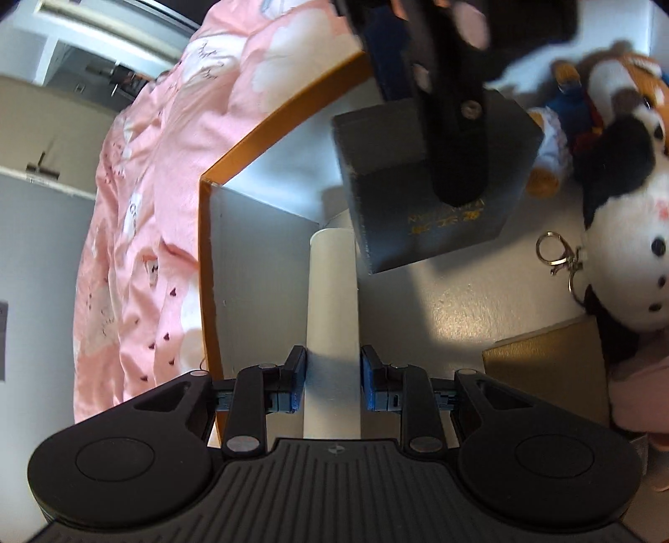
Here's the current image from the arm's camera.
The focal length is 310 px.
What's the z-distance of the point at (116, 192) from the camera? Answer in centimeters. Just the number. 78.4
what is distance of the point at (271, 66) to the camera
Answer in centimeters. Just the number. 21.4
For this image, determine the depth of the point at (357, 409). Answer in centimeters. Just the number. 12.7
The point at (204, 322) and the point at (125, 239): which one is nearer to the camera? point at (204, 322)
What's the camera's distance to the point at (282, 201)? Answer in centimeters. Just the number. 20.0
